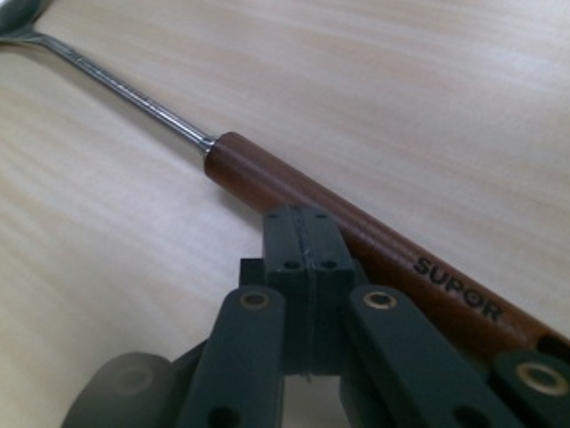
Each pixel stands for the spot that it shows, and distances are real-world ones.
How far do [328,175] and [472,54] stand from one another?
0.253 ft

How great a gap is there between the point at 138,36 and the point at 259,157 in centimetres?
10.6

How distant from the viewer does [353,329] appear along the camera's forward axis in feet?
0.225

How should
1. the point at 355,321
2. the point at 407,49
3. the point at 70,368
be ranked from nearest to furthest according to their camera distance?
the point at 355,321 → the point at 70,368 → the point at 407,49

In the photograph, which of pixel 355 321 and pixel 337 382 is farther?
pixel 337 382

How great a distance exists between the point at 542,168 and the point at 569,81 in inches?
1.59

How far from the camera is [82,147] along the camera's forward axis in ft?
0.475

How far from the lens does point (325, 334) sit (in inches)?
3.01

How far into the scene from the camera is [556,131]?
13.5cm

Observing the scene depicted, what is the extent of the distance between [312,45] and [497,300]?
0.393 feet

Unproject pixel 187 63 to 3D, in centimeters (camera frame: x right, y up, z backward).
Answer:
(-4.1, 6.3, -15.9)

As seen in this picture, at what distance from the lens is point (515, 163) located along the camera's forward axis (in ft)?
0.429

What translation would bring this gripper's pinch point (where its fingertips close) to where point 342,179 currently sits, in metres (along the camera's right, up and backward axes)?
(0.018, 0.018, -0.019)

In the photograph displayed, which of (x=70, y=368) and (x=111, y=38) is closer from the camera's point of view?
(x=70, y=368)

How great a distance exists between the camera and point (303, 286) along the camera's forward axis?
0.245ft

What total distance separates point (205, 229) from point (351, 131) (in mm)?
62

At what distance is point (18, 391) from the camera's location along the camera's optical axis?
0.365 ft

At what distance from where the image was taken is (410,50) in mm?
155

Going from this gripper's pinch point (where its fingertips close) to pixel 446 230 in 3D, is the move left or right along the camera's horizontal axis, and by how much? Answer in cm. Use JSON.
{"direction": "right", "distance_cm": 4.8}

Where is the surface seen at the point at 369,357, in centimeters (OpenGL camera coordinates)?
(1.3, -2.3, -6.2)

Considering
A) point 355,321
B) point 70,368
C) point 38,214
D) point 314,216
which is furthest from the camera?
point 38,214

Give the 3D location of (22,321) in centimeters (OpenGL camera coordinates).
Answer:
(-8.5, -3.5, -11.9)

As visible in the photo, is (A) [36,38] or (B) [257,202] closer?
(B) [257,202]

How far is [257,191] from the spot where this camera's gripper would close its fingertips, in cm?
1.9

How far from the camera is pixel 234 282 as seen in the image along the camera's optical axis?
0.404 feet

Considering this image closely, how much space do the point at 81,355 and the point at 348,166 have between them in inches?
4.12

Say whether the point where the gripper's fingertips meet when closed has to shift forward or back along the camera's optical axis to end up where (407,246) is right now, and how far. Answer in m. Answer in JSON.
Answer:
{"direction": "back", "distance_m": 0.022}
